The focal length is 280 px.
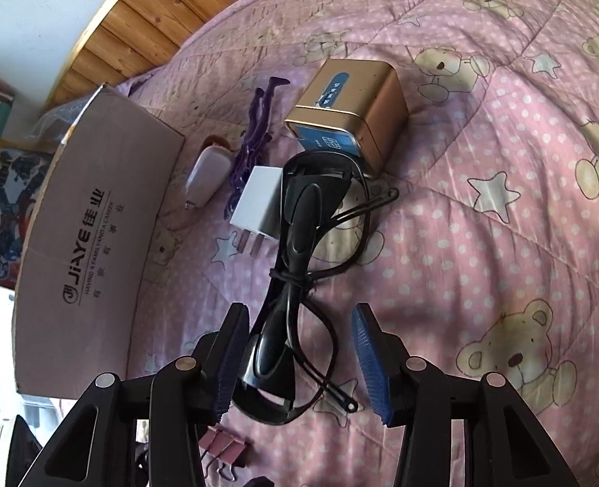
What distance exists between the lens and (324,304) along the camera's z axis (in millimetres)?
151

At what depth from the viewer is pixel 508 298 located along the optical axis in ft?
0.34

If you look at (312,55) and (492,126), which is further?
(312,55)

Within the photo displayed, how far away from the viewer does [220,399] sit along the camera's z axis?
0.07m

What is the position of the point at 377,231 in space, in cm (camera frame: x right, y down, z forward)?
(4.2, -0.7, 14.7)

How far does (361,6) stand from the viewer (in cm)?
22.0

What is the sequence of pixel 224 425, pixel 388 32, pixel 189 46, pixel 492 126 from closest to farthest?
1. pixel 492 126
2. pixel 224 425
3. pixel 388 32
4. pixel 189 46

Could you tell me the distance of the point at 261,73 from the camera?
0.846 feet

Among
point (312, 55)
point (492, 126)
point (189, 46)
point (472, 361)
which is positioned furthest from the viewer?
point (189, 46)

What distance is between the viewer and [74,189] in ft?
0.61

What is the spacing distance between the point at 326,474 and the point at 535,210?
6.95 inches

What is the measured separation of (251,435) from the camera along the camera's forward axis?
0.474ft

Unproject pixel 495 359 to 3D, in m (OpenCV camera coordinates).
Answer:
(0.089, 0.053, 0.097)

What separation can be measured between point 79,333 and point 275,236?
207 millimetres

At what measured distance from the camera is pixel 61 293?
177 mm

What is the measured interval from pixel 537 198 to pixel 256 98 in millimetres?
219

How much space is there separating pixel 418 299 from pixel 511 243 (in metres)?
0.06

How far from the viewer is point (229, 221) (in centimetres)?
20.9

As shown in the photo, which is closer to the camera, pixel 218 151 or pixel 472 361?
pixel 472 361

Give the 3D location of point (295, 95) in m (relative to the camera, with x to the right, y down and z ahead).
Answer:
(-0.003, -0.126, 0.217)

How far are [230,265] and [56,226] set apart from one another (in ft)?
0.53

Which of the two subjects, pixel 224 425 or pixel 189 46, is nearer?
pixel 224 425

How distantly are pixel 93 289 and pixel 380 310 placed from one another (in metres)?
0.24
